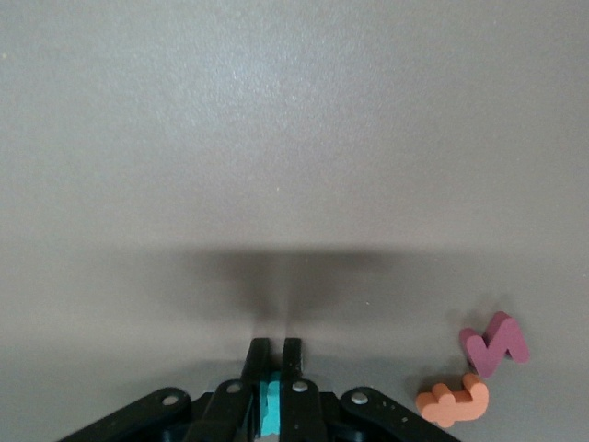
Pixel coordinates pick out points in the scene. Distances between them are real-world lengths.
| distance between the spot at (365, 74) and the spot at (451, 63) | 4 cm |
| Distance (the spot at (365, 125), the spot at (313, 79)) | 3 cm |
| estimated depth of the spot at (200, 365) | 16 cm |
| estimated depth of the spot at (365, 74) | 14 cm |
